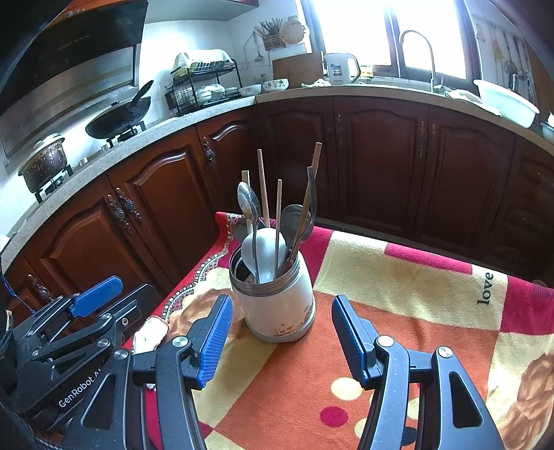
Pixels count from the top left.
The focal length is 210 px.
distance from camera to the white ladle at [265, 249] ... 24 cm
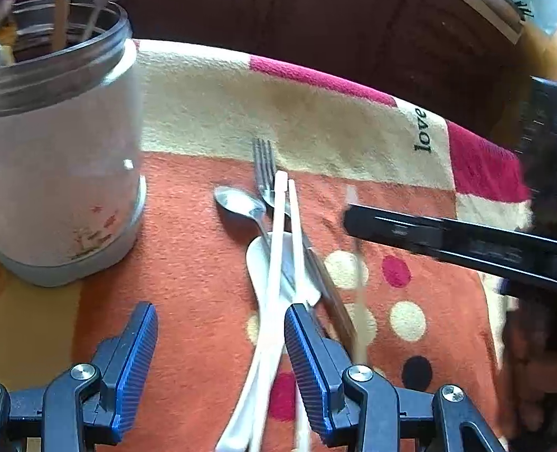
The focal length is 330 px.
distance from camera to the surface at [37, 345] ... 13 cm
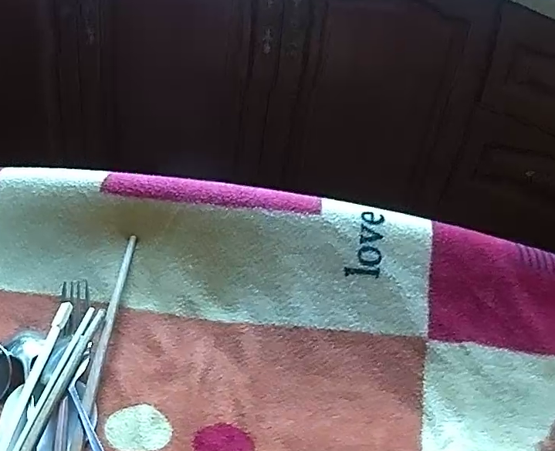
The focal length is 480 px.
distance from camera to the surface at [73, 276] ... 31 cm
